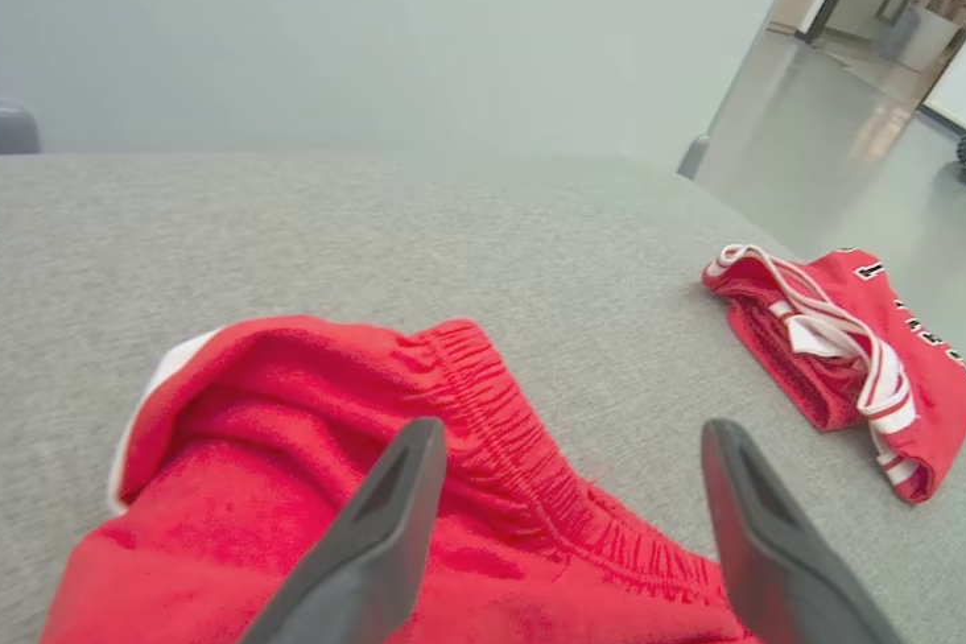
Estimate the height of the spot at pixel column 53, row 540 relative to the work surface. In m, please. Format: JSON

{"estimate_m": 0.000}

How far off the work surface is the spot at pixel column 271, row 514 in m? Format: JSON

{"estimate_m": 0.038}

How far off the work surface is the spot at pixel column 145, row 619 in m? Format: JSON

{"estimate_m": 0.044}

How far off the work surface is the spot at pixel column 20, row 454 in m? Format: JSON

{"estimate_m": 0.000}

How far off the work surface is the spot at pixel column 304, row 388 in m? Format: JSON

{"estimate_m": 0.054}

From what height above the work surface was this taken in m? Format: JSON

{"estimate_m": 0.173}

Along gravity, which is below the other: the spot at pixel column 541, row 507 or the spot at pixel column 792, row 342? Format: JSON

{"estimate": "spot at pixel column 792, row 342"}

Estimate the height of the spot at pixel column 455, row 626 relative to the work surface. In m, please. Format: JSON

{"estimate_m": 0.045}

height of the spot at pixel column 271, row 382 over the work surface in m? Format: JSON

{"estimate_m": 0.052}

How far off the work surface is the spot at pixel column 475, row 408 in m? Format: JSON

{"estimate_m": 0.055}

